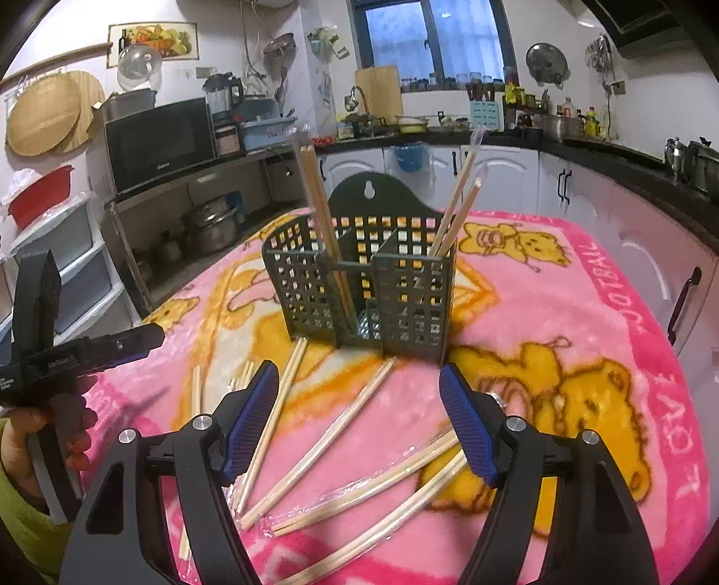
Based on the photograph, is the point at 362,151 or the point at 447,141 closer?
the point at 447,141

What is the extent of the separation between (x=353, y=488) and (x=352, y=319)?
0.512 feet

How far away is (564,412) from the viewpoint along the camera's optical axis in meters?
0.171

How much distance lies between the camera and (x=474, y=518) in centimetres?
12.4

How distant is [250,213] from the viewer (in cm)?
155.5

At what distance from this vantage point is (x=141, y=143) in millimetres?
598

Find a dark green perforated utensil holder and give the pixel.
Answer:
(362, 279)

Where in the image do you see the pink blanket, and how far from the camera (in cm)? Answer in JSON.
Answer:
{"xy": [591, 316], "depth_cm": 25.1}

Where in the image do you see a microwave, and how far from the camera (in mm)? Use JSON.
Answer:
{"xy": [160, 142], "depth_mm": 653}

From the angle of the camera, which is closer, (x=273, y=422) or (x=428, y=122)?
(x=273, y=422)

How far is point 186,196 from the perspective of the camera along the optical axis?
115.6 centimetres

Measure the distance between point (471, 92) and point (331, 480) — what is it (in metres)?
2.058

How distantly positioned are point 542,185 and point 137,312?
1777 mm

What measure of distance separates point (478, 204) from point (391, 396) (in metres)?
1.347

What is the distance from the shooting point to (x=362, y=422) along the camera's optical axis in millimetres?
207

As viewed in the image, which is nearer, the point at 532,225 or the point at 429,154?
the point at 532,225

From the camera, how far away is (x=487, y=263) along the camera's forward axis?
1.293ft

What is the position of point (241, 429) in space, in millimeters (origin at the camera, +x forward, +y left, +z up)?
(77, 38, -44)

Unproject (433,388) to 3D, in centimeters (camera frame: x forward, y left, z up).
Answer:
(22.5, -6.3, -8.2)

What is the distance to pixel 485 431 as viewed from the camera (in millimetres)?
73
